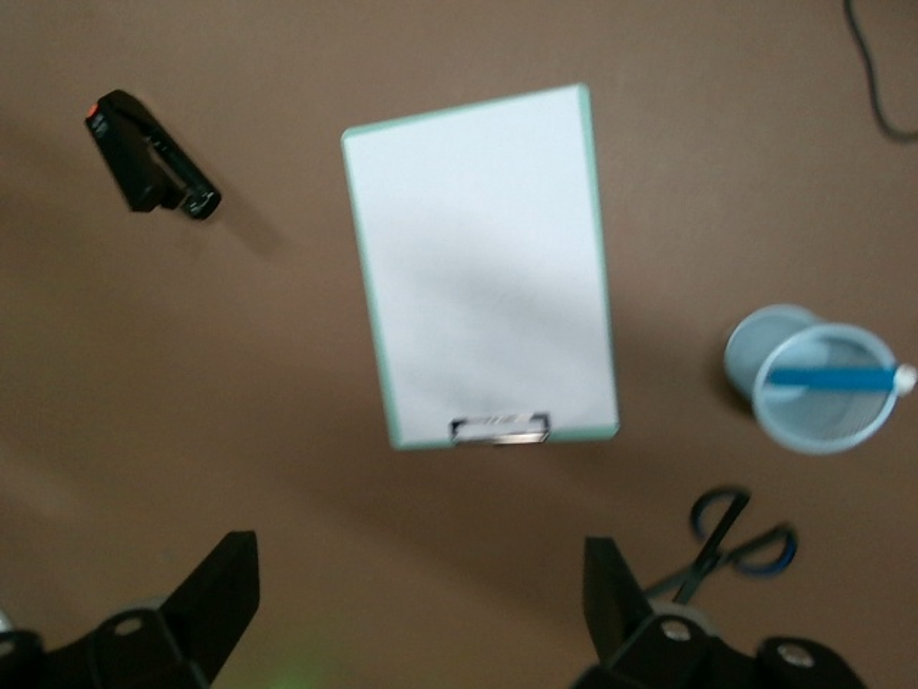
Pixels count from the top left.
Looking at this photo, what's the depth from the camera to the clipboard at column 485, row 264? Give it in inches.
20.0
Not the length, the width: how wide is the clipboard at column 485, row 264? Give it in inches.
8.8
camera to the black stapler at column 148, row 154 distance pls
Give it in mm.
492
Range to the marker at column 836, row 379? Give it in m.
0.390
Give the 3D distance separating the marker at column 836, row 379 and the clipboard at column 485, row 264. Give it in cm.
28.8
